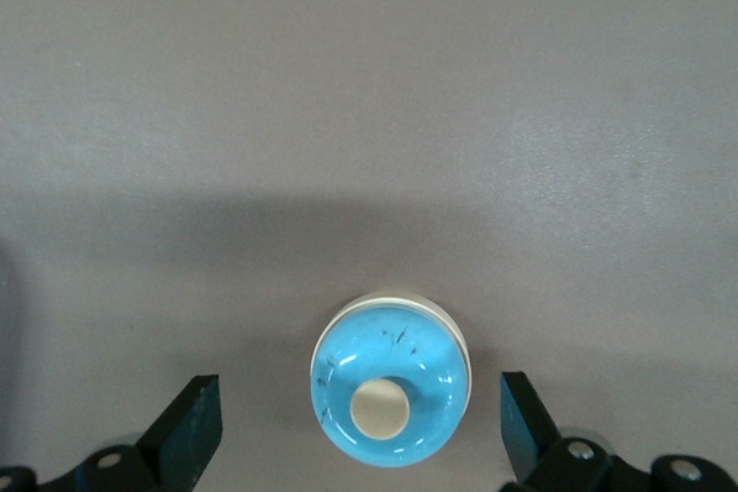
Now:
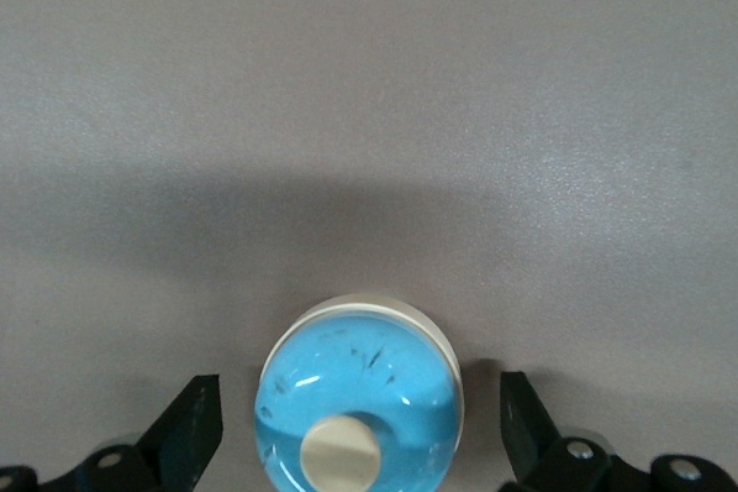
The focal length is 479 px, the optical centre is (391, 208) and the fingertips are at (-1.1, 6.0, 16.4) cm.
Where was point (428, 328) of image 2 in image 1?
[440, 313]
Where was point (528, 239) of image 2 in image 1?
[514, 240]
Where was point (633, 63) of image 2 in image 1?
[588, 96]
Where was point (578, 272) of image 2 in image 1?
[555, 264]
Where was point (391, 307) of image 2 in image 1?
[410, 299]
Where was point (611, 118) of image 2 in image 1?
[573, 141]
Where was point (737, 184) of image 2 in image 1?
[675, 188]
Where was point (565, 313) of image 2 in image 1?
[547, 296]
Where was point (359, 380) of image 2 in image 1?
[390, 353]
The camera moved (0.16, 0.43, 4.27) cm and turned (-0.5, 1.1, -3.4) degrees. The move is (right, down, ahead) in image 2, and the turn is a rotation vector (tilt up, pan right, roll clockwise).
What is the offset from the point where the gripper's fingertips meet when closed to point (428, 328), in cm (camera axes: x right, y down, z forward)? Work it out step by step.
Same point in image 1: (440, 313)
Lens distortion: small
Without the rotation = (440, 313) rotated by (0.5, -1.1, 3.4) degrees = (424, 311)
Parallax in y = 311 - 328 = -17 px
Pixels from centre = 311 - 208 = 103 px
Depth = (focal length * move down - pixels from centre * move ahead) / parallax = (479 * 0.43 - 103 * 4.27) / (-17) = (205.97 - 439.81) / (-17) = -233.84 / (-17) = 13.8 cm
Right of the camera = (x - centre x) * depth / focal length = (428 - 391) * 13.8 / 479 = 1.1 cm
Down from the camera = (y - centre y) * depth / focal length = (328 - 208) * 13.8 / 479 = 3.5 cm
Offset = (right, down, depth) - fingertips = (1.1, 3.5, 13.8) - (-1.1, 6.0, 16.4) = (2.2, -2.5, -2.6) cm
Would closing now pinch that exact spot? no
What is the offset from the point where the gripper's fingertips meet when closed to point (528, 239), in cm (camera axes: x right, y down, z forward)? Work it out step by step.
Same point in image 1: (514, 240)
Lens distortion: small
Without the rotation = (514, 240) rotated by (0.5, -1.1, 3.4) degrees = (502, 243)
Parallax in x = 502 - 528 = -26 px
Pixels from centre = 502 - 391 = 111 px
Depth = (focal length * move right - pixels from centre * move ahead) / parallax = (479 * 0.16 - 111 * 4.27) / (-26) = (76.64 - 473.97) / (-26) = -397.33 / (-26) = 15.3 cm
Right of the camera = (x - centre x) * depth / focal length = (528 - 391) * 15.3 / 479 = 4.4 cm
Down from the camera = (y - centre y) * depth / focal length = (239 - 208) * 15.3 / 479 = 1.0 cm
Offset = (right, down, depth) - fingertips = (4.4, 1.0, 15.3) - (-1.1, 6.0, 16.4) = (5.5, -5.0, -1.1) cm
Would closing now pinch that exact spot? no
